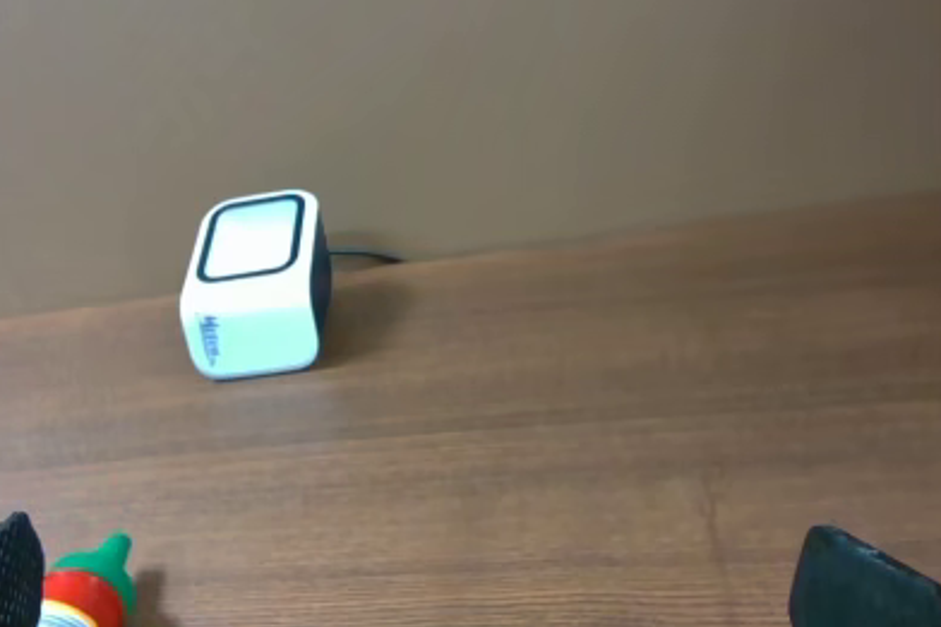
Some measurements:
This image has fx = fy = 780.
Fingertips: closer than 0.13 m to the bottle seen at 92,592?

No

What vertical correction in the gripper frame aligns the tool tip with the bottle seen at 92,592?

0.175 m down

